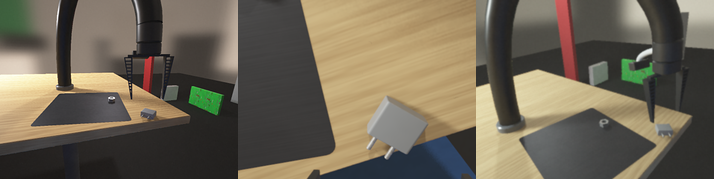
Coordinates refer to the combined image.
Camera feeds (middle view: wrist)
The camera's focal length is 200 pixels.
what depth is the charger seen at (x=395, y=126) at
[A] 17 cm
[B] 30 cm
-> A
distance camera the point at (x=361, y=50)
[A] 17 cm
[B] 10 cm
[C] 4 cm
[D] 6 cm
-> A
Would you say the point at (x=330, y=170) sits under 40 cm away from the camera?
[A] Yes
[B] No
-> A
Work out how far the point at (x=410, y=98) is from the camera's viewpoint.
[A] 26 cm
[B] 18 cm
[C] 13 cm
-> B
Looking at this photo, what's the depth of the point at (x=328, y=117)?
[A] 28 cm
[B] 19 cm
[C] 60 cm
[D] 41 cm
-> B
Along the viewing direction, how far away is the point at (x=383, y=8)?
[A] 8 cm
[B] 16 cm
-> B
